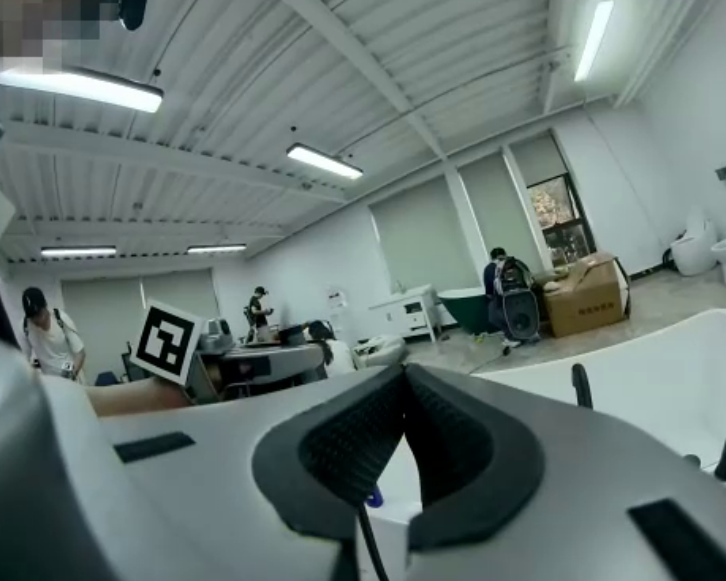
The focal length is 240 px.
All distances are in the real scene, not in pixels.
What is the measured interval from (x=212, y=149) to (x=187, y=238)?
2.186 m

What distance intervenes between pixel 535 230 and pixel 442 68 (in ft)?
8.096

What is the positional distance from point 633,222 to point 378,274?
4.074m

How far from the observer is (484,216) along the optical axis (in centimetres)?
319.3

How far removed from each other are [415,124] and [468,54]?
941 mm

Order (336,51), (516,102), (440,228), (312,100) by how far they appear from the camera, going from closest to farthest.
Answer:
(336,51), (312,100), (516,102), (440,228)

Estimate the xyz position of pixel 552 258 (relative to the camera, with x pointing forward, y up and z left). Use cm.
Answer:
(281.2, 39.6, -277.2)

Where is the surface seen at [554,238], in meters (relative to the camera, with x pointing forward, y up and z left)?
(2.747, 0.703, -2.785)

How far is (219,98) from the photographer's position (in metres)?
1.481

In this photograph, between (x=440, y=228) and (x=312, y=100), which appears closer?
(x=312, y=100)

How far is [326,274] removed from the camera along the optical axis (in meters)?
4.732

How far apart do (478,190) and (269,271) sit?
14.766 ft

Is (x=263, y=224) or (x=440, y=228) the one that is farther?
(x=263, y=224)

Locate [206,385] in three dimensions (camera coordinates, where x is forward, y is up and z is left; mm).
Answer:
(216, -93, 152)

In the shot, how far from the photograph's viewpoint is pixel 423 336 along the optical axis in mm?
3747

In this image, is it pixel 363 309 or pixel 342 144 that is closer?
pixel 342 144

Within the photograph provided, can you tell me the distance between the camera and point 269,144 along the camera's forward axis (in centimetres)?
229.0

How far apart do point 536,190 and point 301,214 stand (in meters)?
4.166

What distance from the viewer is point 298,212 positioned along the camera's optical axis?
4442 millimetres

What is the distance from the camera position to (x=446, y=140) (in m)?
2.918

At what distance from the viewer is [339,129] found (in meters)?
2.303

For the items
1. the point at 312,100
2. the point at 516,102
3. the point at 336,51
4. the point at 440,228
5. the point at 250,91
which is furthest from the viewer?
the point at 440,228

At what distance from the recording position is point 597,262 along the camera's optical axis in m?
1.571
